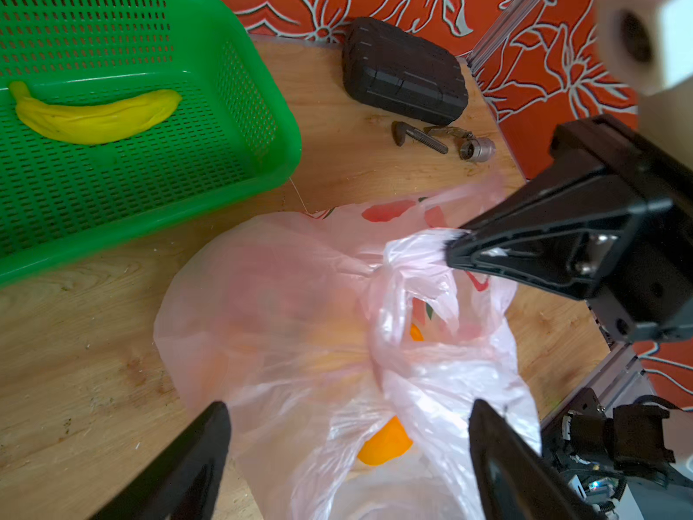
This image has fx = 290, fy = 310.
**Question:** Which half, top or bottom, does the green basket seen at 27,200 occupy after the frame is given a three-quarter turn anticlockwise? Return JSON.
**Answer:** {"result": "top"}

**Question:** If only the left half of the picture were blacked out, would the banana seen at 106,123 be mostly blacked out too? Return JSON.
**Answer:** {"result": "yes"}

